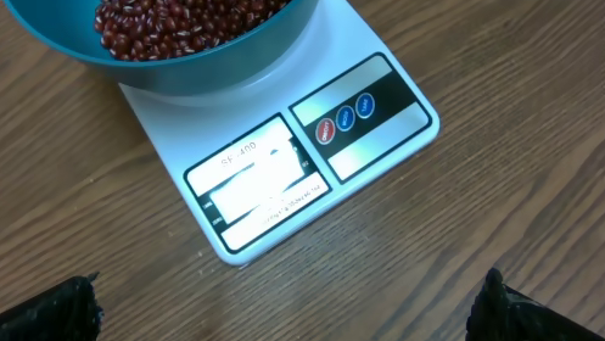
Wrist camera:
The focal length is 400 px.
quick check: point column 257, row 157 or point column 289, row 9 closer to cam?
Point column 289, row 9.
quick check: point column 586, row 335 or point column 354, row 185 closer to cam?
Point column 586, row 335.
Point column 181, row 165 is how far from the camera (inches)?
9.0 in.
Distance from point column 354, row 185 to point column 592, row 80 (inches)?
6.8 in.
